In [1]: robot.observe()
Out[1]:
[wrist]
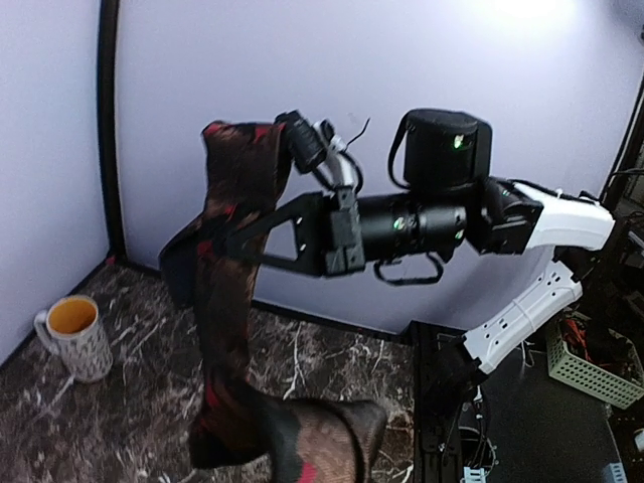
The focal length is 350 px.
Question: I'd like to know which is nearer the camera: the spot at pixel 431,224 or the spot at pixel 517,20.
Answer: The spot at pixel 431,224

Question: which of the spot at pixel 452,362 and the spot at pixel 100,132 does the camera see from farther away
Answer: The spot at pixel 100,132

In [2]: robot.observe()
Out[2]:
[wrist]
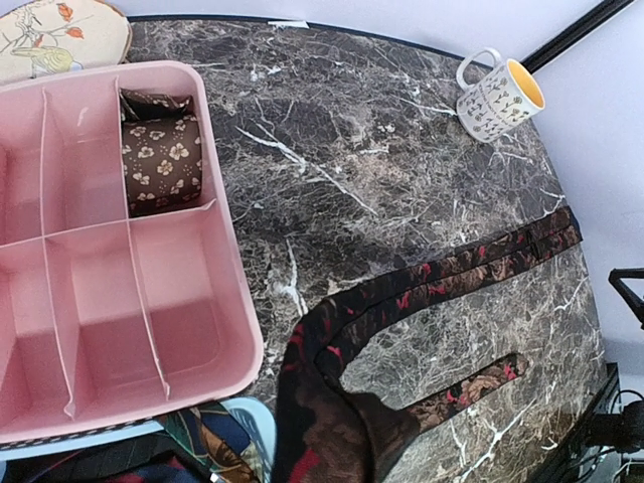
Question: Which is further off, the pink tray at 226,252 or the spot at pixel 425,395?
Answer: The spot at pixel 425,395

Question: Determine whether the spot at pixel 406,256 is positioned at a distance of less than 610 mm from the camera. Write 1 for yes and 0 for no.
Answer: 1

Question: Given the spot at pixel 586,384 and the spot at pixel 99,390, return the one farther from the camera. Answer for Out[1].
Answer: The spot at pixel 586,384

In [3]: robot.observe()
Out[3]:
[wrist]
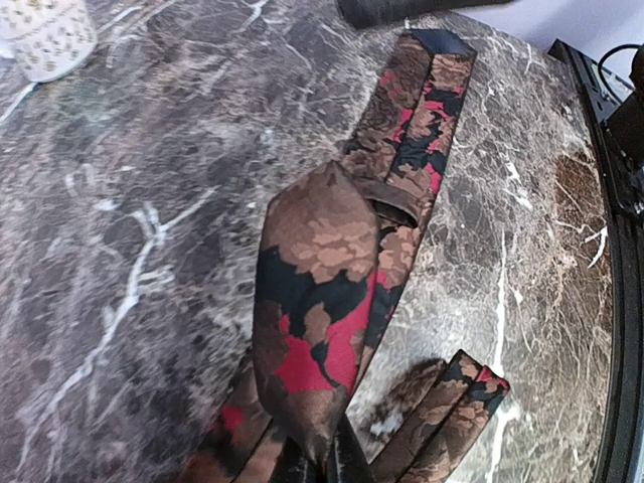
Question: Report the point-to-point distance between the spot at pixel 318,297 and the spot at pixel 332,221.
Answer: About 19 mm

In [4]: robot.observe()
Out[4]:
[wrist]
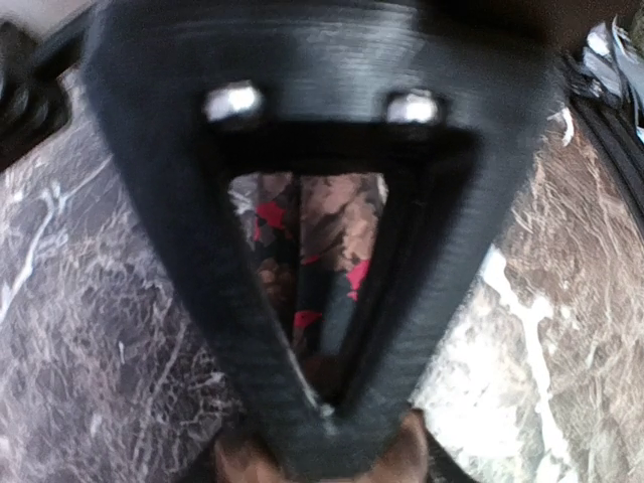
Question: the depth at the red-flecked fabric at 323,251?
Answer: About 120 mm

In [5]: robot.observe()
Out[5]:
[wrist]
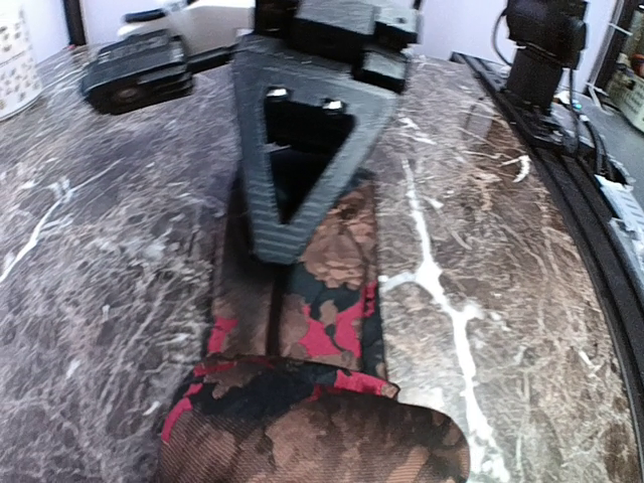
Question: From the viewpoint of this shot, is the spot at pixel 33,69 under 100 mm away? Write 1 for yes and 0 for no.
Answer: 0

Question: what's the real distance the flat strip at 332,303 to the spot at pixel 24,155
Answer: About 281 mm

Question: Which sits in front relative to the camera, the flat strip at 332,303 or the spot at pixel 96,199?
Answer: The flat strip at 332,303

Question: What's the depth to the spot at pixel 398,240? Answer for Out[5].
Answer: About 173 mm

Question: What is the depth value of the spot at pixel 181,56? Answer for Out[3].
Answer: About 263 mm

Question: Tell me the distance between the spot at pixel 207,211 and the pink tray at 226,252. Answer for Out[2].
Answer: About 34 mm

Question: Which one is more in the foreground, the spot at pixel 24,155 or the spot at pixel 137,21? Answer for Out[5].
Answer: The spot at pixel 137,21

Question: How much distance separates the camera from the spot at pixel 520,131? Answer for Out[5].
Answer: About 285 mm

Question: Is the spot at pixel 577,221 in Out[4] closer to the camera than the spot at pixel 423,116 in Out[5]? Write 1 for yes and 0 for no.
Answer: 1

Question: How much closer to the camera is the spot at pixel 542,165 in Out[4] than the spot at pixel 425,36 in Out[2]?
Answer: 349 mm

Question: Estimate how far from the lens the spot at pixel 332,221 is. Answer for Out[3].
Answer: About 86 mm

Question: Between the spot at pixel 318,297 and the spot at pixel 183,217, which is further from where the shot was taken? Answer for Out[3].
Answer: The spot at pixel 183,217

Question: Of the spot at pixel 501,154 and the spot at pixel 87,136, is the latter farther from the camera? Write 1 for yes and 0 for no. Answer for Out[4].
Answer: 1

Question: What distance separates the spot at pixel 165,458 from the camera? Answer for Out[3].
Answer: About 144 mm

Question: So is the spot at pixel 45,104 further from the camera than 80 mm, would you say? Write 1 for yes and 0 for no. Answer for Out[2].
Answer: 1

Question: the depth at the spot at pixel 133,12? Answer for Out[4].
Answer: About 28 mm

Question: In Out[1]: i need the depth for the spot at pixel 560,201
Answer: About 317 mm

